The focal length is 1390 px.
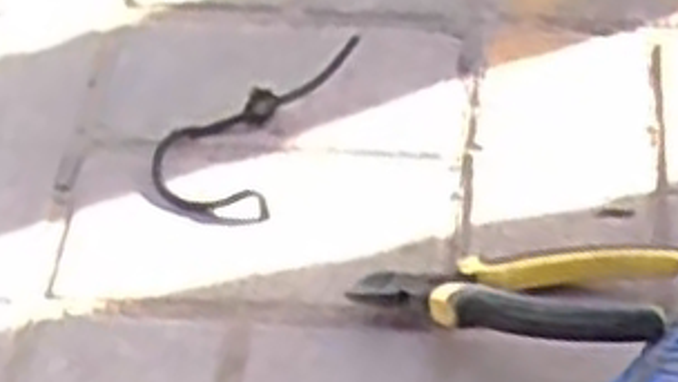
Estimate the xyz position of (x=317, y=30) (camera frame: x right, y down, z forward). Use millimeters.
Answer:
(-11, -88, 770)

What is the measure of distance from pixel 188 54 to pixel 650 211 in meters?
0.263

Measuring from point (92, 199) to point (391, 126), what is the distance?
15.7cm

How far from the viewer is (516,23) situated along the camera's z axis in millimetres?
773

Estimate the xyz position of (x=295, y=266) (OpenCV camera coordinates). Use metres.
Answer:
(-0.021, 0.037, 0.679)

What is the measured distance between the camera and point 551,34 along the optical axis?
2.503ft

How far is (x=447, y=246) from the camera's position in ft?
2.245

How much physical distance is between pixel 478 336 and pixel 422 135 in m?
0.134

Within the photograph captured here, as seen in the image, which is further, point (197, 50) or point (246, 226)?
point (197, 50)

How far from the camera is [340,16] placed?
2.559 feet

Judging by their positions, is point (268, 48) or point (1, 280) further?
point (268, 48)

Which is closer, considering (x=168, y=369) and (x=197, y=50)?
(x=168, y=369)

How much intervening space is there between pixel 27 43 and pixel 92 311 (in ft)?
0.617

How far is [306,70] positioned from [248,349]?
0.166 m

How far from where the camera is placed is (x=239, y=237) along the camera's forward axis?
0.695 metres

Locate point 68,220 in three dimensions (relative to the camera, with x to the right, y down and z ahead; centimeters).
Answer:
(-13.6, 1.5, 71.5)

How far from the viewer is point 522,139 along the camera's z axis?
0.716 metres

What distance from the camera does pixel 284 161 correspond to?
718mm

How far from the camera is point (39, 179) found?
727mm

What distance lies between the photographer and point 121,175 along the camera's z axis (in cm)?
72.1

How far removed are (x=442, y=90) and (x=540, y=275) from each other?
0.143 metres
